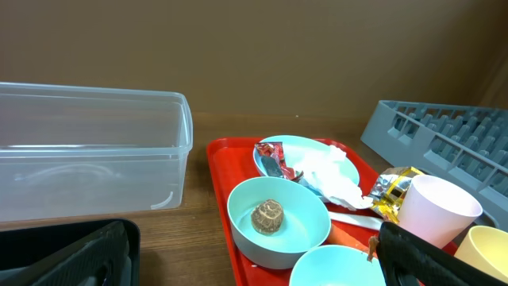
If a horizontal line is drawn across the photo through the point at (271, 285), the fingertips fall above it.
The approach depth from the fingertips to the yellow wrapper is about 235 mm.
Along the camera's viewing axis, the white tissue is 357 mm out.
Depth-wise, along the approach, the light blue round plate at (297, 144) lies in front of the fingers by 394 mm.
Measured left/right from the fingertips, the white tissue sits 96 mm to the right.
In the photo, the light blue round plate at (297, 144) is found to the right of the gripper.
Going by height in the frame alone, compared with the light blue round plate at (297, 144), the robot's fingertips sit lower.
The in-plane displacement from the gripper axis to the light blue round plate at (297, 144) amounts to 86 mm to the right and 156 mm down.
